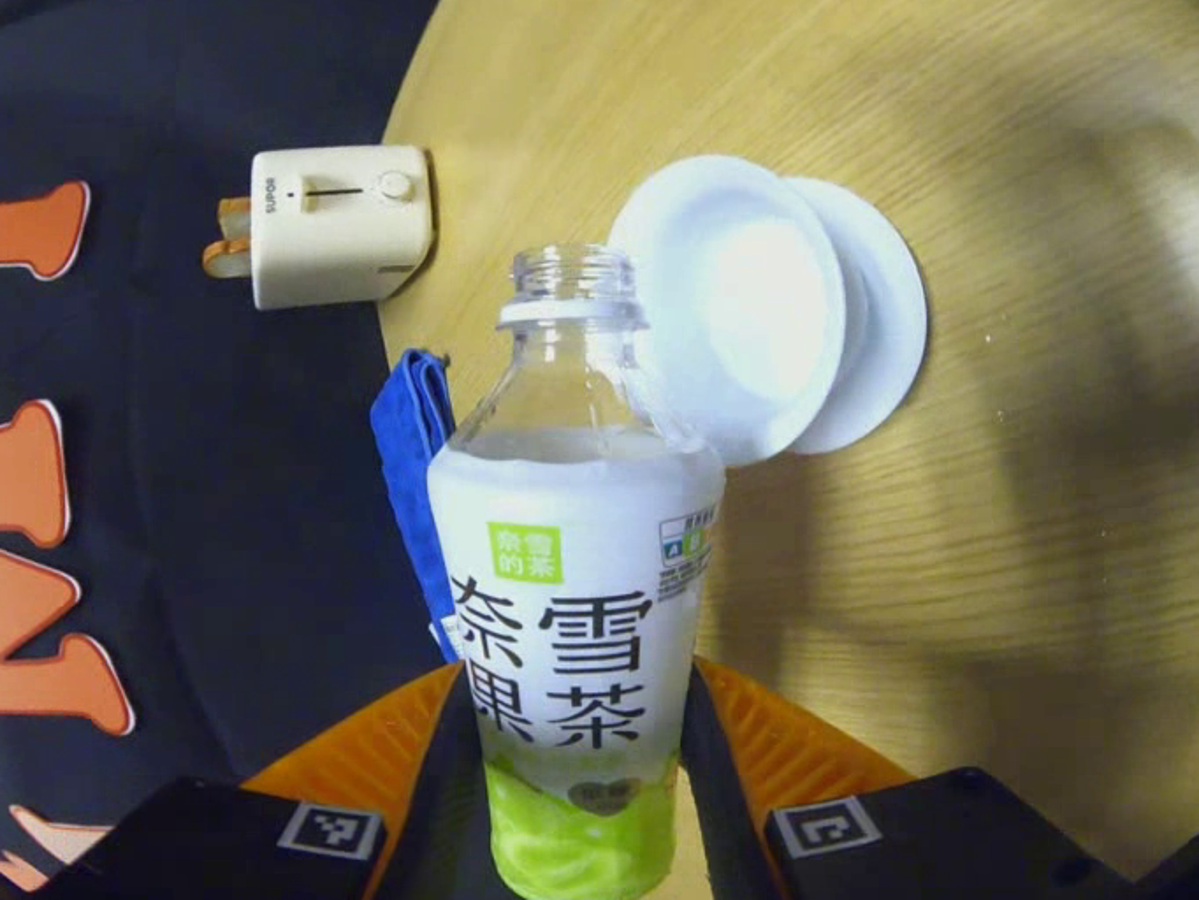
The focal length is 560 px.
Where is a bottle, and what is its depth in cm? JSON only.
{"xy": [574, 479], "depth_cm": 8.1}
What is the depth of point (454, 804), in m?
0.081
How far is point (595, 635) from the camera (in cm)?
8.4
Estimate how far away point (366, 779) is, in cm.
7.6
